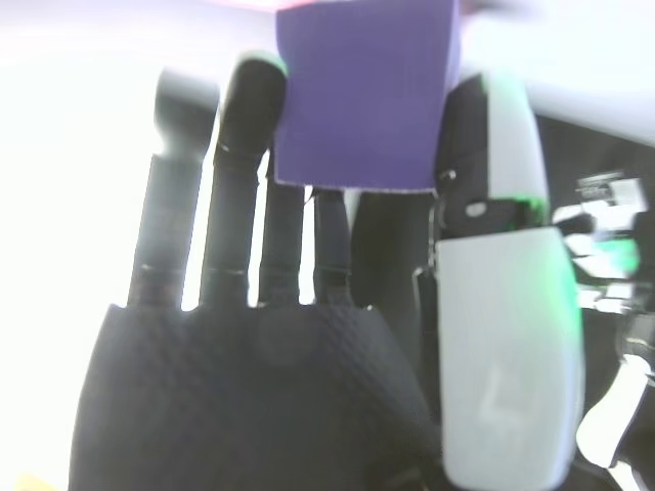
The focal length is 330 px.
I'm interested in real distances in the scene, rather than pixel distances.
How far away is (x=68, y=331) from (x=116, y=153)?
179 mm

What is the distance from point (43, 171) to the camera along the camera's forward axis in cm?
26.5

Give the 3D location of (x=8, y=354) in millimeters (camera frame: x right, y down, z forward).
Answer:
(-299, 85, 285)

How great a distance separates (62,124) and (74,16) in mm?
84

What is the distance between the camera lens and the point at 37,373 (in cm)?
29.5

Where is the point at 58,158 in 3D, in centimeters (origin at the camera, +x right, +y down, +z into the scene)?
(-23.5, -9.2, 27.0)

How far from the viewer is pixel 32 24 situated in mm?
222

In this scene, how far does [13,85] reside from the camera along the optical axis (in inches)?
9.02

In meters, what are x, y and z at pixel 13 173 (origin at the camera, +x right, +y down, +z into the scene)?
(-0.258, -0.074, 0.250)

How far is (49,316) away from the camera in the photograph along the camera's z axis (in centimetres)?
30.0

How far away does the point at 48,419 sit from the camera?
29.5cm

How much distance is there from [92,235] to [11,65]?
148 mm

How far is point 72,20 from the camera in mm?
239

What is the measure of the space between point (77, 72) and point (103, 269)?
17.7 centimetres

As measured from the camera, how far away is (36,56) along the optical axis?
0.762 ft

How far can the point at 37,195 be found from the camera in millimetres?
269

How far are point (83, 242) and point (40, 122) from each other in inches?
4.35

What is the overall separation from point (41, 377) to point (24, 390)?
17 mm
